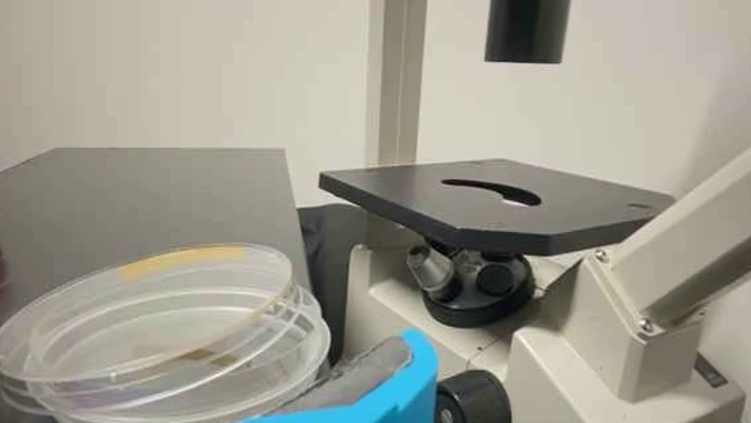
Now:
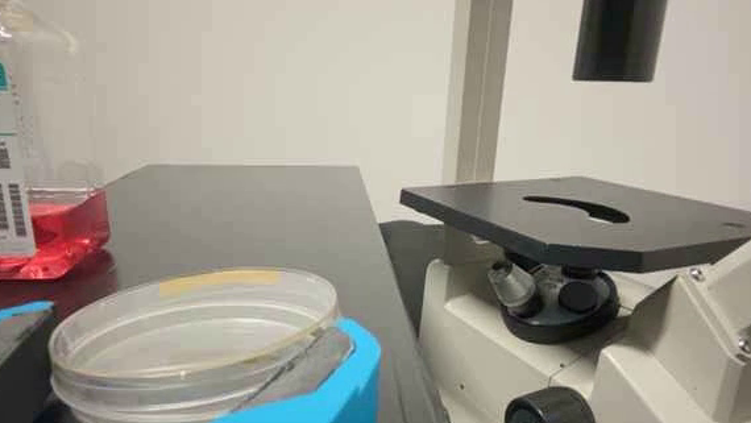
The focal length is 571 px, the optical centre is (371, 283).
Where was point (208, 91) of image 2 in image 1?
[126, 69]
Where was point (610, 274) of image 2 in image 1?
[526, 256]
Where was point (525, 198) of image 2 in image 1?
[442, 181]
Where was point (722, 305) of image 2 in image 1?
[625, 285]
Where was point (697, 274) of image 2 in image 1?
[602, 255]
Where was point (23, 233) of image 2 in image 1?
out of view
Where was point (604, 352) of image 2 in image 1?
[516, 335]
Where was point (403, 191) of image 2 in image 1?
[322, 175]
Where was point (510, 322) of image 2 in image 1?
[431, 306]
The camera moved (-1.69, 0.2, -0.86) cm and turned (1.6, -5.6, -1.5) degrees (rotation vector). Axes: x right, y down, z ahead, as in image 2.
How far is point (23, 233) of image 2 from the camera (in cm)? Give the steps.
Match in image 1: out of view, so can't triangulate
Depth by eye ≈ 28.1 cm
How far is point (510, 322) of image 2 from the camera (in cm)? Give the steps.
Match in image 1: (431, 306)
Lens distortion: small
Corrected for the turn = (431, 306) rotated by (-1.6, 5.6, 1.5) degrees = (487, 325)
Parallax in x = 487 − 510 = -23 px
Pixels from centre = 487 − 371 = 116 px
Depth = (focal length × move right − pixels from centre × move ahead) ÷ parallax = (571 × (-1.69) − 116 × (-0.86)) ÷ (-23) = (-964.99 − (-99.76)) ÷ (-23) = -865.23 ÷ (-23) = 37.6 cm
